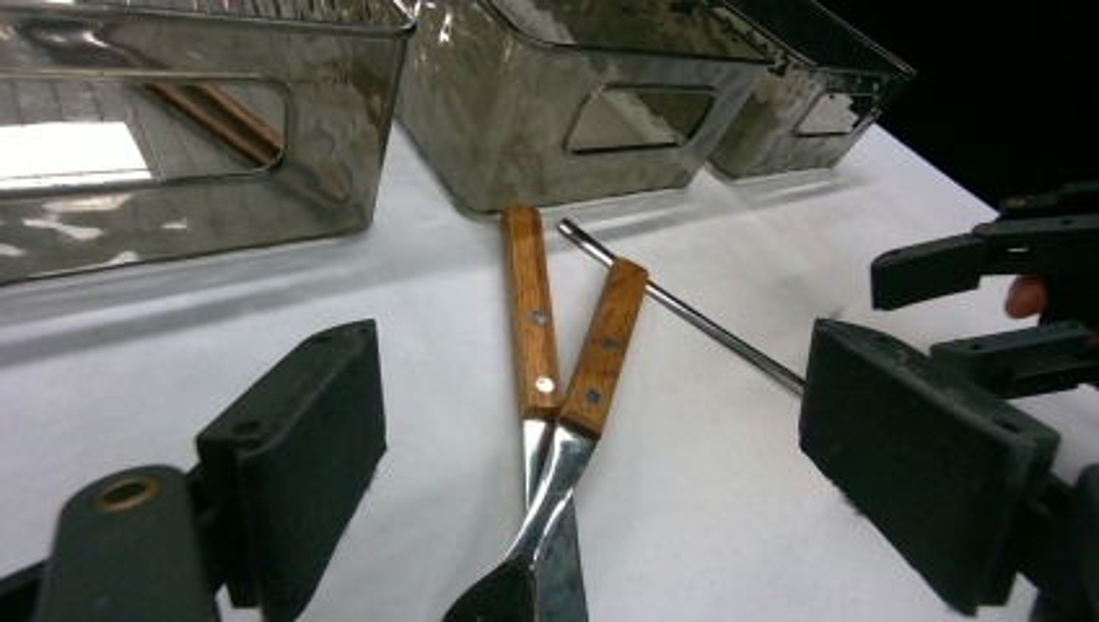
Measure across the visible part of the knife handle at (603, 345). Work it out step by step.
Real size ~ 1.4 cm
Edge pixels: (586, 340), (625, 353)
Size in the image = sqrt((625 - 586)**2 + (353 - 340)**2) = 41 px
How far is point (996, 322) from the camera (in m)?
0.343
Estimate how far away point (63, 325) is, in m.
0.144
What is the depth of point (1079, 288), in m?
0.210
